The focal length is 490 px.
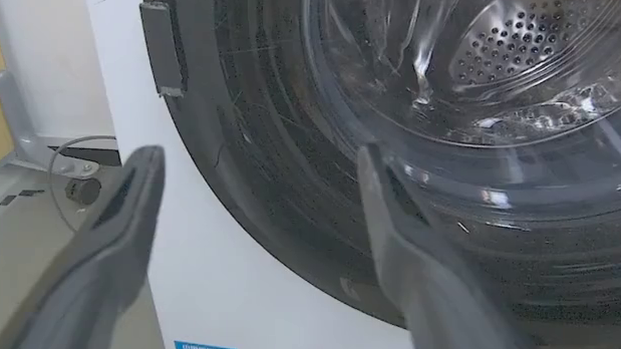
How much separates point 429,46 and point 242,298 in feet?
0.910

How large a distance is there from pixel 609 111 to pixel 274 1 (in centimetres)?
25.6

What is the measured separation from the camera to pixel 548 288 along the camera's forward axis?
37.0cm

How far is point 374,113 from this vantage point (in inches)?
14.75

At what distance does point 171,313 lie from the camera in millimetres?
489

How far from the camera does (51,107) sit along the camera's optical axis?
100.5 centimetres

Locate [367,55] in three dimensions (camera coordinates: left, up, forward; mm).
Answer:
(-40, 87, 354)

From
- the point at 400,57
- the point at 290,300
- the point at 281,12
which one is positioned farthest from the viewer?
the point at 290,300

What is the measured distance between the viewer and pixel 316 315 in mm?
459

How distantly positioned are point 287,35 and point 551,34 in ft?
0.606

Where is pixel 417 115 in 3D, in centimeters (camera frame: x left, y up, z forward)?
(-8.1, 4.6, 38.3)

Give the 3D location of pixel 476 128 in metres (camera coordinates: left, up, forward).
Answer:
(-0.125, 0.036, 0.385)

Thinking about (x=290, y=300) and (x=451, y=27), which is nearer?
(x=451, y=27)

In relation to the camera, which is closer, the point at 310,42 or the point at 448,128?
the point at 310,42

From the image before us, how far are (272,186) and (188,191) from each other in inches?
3.45

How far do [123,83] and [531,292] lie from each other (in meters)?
0.334

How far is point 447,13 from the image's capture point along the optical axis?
0.343m

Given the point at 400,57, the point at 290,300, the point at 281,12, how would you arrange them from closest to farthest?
the point at 281,12 < the point at 400,57 < the point at 290,300

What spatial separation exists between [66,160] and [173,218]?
0.704 m

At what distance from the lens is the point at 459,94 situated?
0.376 m

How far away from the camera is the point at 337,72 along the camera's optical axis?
0.353 meters

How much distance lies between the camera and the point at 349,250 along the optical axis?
0.375 metres

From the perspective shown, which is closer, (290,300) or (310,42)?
(310,42)
